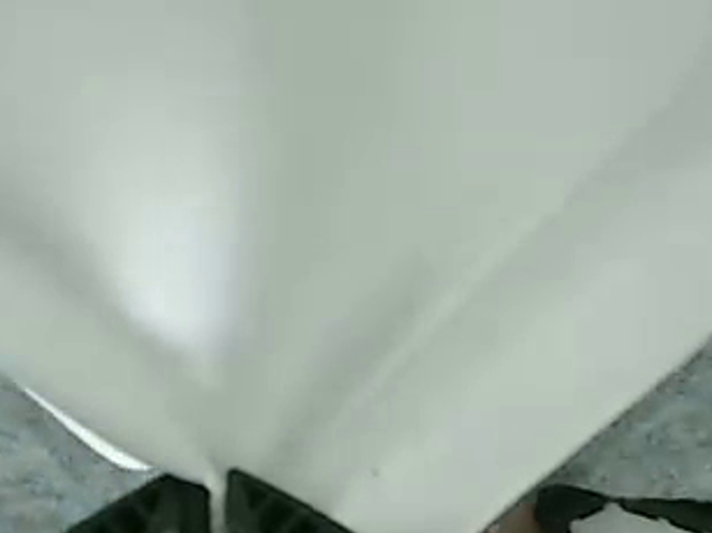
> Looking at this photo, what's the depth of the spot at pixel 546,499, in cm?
21.5 cm
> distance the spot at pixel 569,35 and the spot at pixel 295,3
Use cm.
4.0 cm
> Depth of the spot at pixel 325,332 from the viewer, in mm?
155 mm
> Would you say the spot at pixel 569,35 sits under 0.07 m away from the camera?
No
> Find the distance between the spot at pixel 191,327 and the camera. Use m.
0.148 m
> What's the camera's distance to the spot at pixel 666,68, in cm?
15.7 cm
